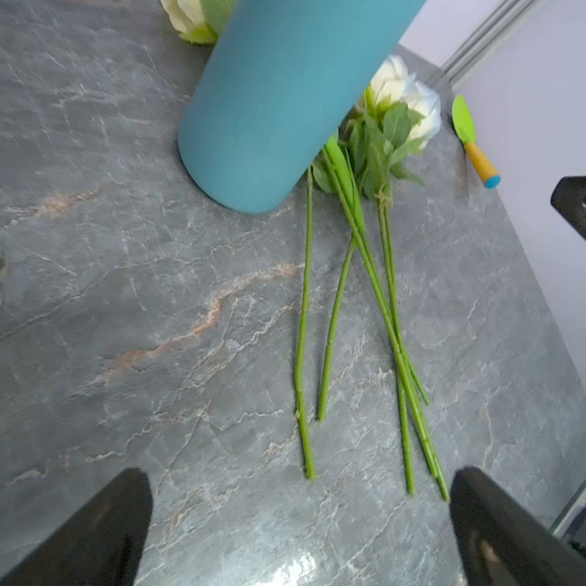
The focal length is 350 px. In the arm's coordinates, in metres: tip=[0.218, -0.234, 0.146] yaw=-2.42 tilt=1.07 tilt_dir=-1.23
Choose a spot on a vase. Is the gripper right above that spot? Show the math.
Vase: at (302, 48)
Spot straight below the gripper: (163, 485)
Gap right in the image ≈ 0.002 m
Gap up in the image ≈ 0.190 m
Image right, in the arm's axes = (cos(yaw), sin(yaw)) = (cos(-2.42), sin(-2.42)) = (-0.751, -0.661)
Image up, in the arm's axes = (-sin(yaw), cos(yaw)) = (0.661, -0.751)
Move = gap right × image right + gap up × image up = 0.002 × (-0.751, -0.661) + 0.190 × (0.661, -0.751) = (0.124, -0.144) m
Goal = tip + move = (0.218, -0.234) + (0.124, -0.144) = (0.342, -0.378) m
Length of the move = √(0.124² + (-0.144)²) = 0.190 m
Lined up (within 0.02 m)? 0.190 ≥ 0.02, so no
